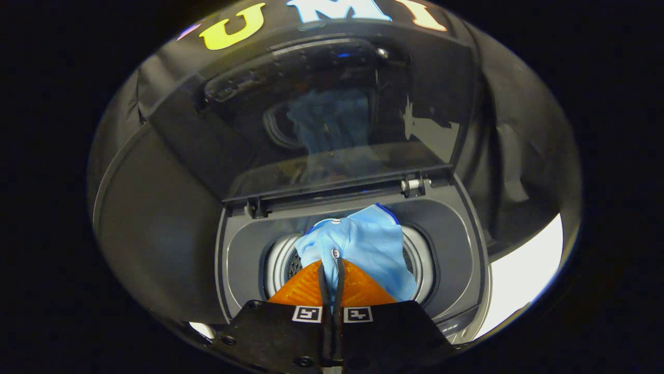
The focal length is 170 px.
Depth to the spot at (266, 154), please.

About 7.3 inches.

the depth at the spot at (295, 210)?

About 10.2 inches.

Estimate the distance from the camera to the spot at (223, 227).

About 9.9 inches.

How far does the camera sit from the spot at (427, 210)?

About 9.1 inches.

